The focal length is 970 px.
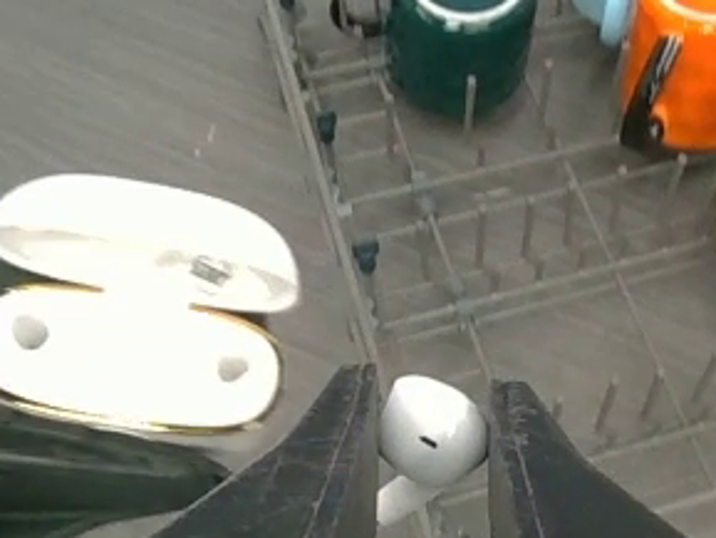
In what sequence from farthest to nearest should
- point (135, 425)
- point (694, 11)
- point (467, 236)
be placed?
point (467, 236), point (694, 11), point (135, 425)

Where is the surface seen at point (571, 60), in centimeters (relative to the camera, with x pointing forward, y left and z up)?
(62.1, -13.8, 13.5)

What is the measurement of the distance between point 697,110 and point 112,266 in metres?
0.43

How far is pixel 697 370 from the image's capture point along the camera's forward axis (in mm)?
516

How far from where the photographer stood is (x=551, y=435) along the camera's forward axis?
4.47 inches

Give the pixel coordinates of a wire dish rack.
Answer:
(571, 229)

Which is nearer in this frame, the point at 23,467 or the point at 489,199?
the point at 23,467

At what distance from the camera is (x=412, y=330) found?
55.0cm

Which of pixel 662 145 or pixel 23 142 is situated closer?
pixel 662 145

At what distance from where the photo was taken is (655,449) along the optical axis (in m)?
0.50

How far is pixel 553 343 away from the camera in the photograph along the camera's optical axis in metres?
0.53

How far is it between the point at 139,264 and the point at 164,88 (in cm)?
51.1

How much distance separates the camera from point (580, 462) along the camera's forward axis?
103mm

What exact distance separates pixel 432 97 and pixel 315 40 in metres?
0.10

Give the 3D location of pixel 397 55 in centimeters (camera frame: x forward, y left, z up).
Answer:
(57.2, -2.4, 12.5)

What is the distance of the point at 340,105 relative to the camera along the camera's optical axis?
0.61 metres

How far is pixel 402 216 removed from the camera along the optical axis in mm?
572

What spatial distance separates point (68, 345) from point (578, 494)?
102mm
